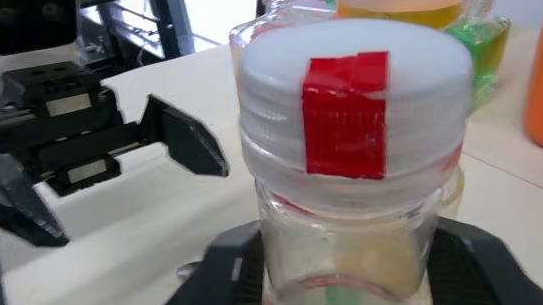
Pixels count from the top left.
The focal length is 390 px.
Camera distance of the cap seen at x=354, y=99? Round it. approx. 2 inches
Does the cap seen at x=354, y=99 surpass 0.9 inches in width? yep
